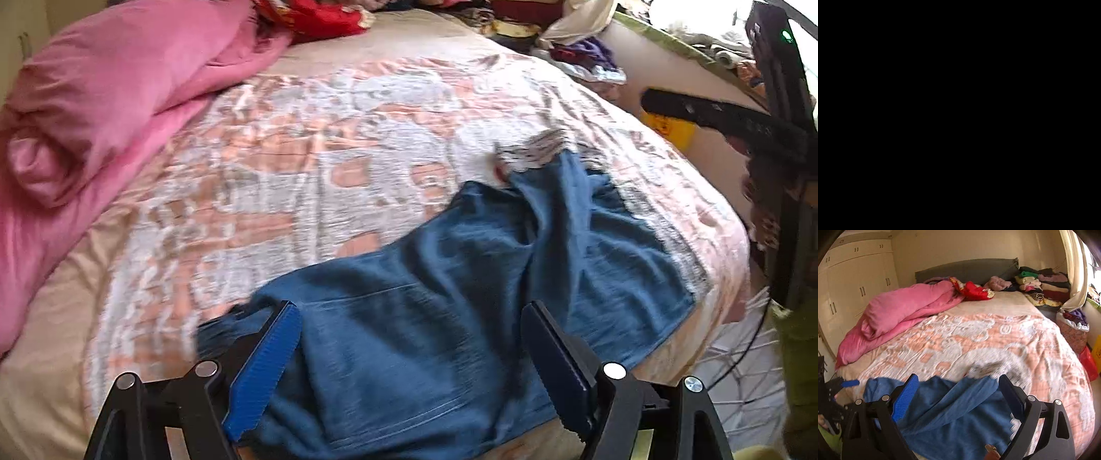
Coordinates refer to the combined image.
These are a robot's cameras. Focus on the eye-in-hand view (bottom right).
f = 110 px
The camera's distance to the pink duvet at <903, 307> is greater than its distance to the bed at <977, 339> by 94mm.
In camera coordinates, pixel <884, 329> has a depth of 502mm.
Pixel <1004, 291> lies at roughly 1314mm from the camera.
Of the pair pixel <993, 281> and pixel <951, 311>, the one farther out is pixel <993, 281>.
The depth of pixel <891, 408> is 62mm.
